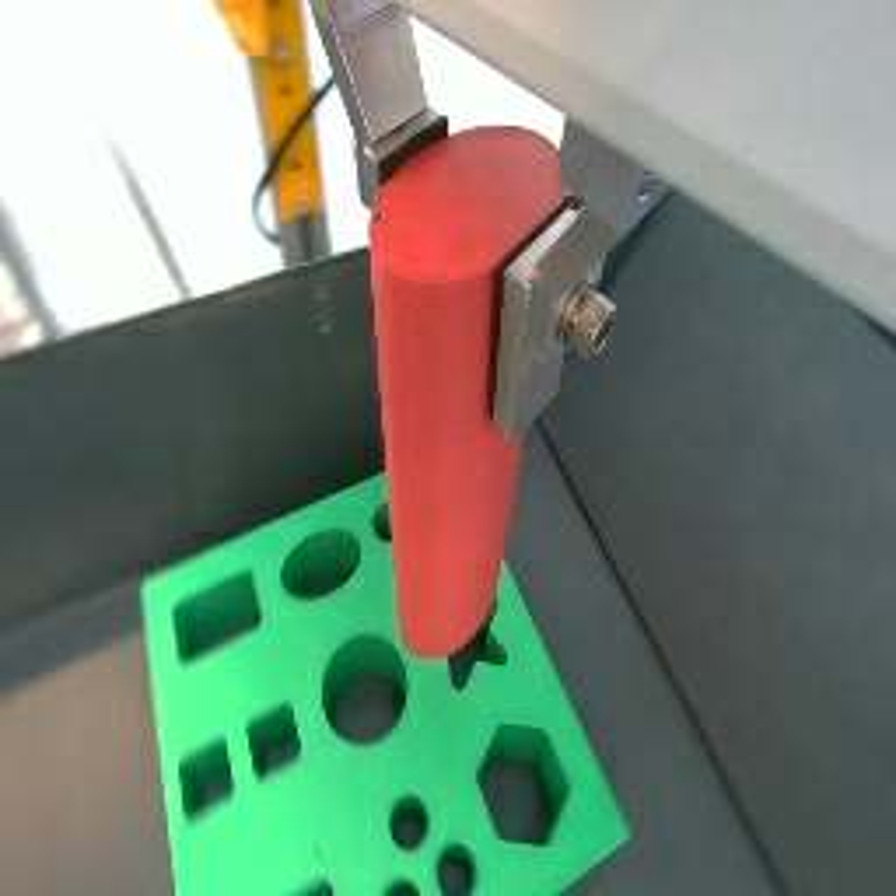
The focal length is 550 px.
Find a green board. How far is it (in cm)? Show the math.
Location: (285, 726)
Endpoints: (159, 719), (556, 675)
Apparent span = √((556 - 159)² + (719 - 675)²) = 399 px
Actual span ≈ 23.9 cm
Depth = focal length × actual span / apparent span = 550 × 23.9 / 399 = 32.9 cm
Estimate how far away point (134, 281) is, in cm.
44.0
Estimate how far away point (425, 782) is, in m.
0.309
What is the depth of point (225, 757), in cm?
32.9
